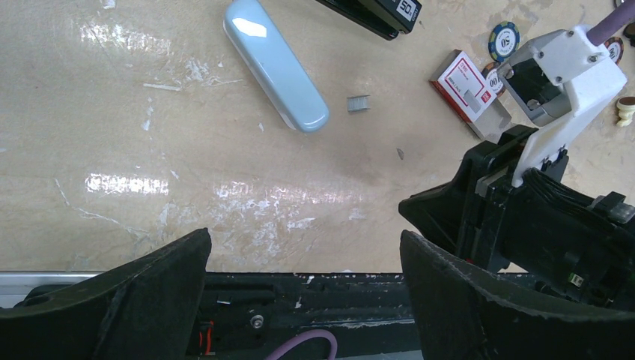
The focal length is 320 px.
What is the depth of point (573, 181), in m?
0.45
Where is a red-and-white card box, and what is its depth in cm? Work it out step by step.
Pixel: (466, 80)
Opposite edges: (455, 111), (488, 85)
Apparent size = sqrt((488 - 455)^2 + (111 - 85)^2) = 42 px
True size ≈ 4.1 cm
Depth = focal length * true size / apparent size = 320 * 4.1 / 42 = 31.2 cm
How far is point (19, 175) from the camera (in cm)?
23.2
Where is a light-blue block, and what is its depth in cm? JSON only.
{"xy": [276, 65], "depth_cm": 22.7}
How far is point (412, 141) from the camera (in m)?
0.34
